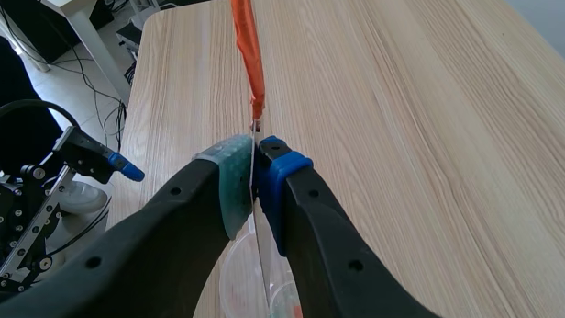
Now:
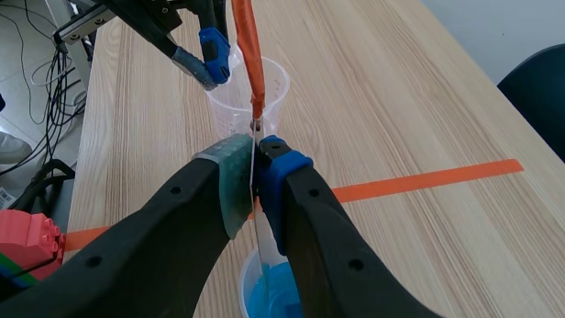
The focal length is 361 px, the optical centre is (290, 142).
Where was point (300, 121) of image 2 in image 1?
hidden
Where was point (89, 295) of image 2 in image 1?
on the gripper
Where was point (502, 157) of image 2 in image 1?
out of view
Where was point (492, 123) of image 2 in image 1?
out of view
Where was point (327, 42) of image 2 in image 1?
[406, 129]
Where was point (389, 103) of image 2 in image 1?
[506, 242]
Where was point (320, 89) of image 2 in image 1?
[398, 218]
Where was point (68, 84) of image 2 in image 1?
hidden
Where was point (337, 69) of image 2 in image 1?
[421, 177]
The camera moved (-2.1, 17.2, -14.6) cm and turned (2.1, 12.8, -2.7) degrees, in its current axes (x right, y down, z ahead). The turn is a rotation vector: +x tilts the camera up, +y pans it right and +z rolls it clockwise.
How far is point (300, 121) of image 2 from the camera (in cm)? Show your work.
Same point in image 1: hidden, so can't triangulate
Depth by eye ≈ 48.2 cm
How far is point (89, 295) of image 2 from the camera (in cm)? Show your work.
Same point in image 1: it moves with the camera, so can't triangulate
Depth by eye ≈ 5.7 cm
